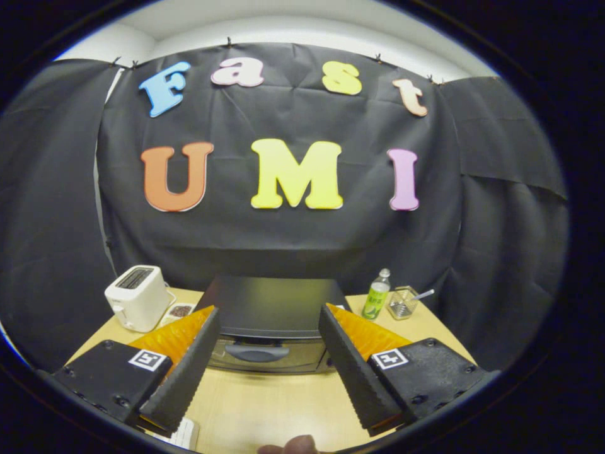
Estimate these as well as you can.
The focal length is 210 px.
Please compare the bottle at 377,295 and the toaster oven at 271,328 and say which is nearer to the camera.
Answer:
The toaster oven
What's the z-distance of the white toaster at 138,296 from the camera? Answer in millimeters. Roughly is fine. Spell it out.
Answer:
Three hundred sixty-six millimetres
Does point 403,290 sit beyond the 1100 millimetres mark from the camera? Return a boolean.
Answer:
False
